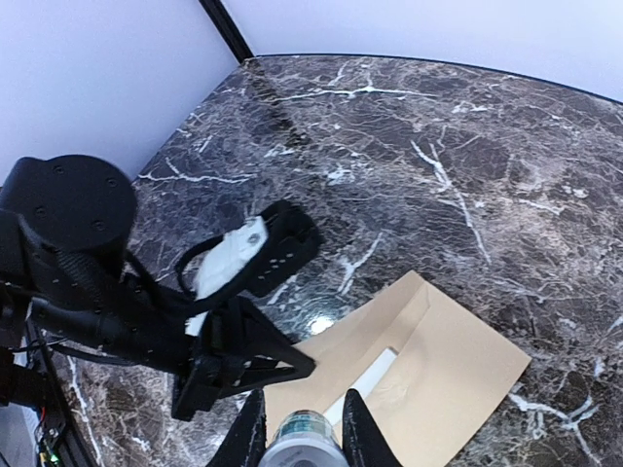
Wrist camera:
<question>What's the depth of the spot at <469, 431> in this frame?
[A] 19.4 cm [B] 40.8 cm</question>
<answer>[A]</answer>
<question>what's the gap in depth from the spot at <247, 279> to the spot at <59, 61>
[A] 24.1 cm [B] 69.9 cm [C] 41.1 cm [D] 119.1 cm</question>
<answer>[A]</answer>
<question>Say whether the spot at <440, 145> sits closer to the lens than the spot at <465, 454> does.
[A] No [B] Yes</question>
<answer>[A]</answer>
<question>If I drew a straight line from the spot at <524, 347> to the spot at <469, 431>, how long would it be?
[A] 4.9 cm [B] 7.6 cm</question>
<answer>[B]</answer>
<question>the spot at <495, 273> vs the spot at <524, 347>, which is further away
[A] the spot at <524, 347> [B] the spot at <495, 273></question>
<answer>[B]</answer>
